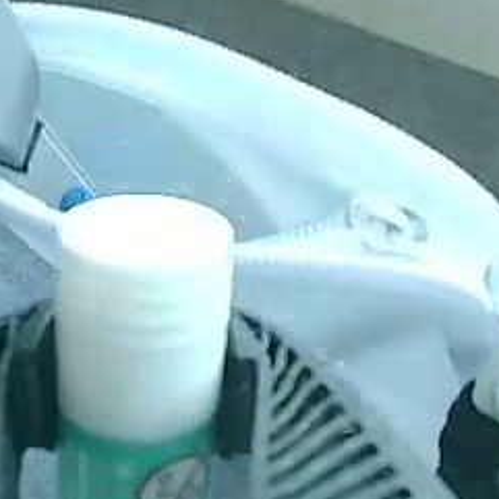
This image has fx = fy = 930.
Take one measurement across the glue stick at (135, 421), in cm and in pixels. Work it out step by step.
True size ≈ 1.9 cm
Endpoints: (60, 417), (211, 427)
Size in pixels = √((211 - 60)² + (427 - 417)²) = 151 px
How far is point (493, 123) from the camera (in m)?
0.496
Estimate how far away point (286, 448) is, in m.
0.097
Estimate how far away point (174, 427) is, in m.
0.111
